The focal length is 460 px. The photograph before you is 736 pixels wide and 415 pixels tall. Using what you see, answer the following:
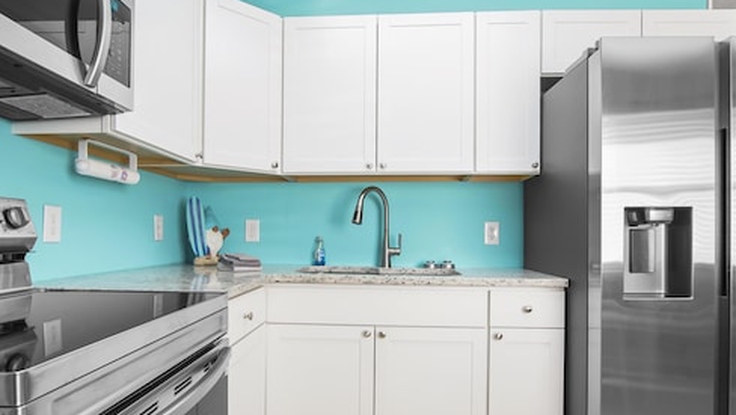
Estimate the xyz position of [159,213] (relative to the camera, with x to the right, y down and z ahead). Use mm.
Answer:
(-1033, 32, 2254)

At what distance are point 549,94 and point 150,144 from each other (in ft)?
5.50

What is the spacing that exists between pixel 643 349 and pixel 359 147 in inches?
56.5

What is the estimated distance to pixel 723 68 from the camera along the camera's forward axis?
1.68m

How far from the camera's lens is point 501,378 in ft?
6.11

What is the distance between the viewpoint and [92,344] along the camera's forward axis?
68 cm

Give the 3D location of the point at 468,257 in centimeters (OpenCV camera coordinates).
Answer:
(54, 27, 248)

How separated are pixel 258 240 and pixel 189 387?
1.61 metres

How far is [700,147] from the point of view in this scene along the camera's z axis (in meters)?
1.63

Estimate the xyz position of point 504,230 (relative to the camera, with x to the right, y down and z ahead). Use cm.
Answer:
(73, 12, 247)

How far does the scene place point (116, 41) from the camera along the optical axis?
1.26 meters

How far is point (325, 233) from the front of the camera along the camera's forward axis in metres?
2.54

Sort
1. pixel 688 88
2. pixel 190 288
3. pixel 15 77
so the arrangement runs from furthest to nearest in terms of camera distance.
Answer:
pixel 688 88 > pixel 190 288 > pixel 15 77

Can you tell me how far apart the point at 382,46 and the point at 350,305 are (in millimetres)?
1245

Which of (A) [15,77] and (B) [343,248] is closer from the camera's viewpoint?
(A) [15,77]

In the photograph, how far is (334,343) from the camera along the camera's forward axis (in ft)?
6.24

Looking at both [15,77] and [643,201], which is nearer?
[15,77]

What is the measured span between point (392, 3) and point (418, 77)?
568mm

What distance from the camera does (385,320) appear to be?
191cm

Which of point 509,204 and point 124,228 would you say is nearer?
point 124,228

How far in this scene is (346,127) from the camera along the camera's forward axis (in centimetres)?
227

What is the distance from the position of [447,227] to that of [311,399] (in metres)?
1.14

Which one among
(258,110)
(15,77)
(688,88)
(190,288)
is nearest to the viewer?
(15,77)
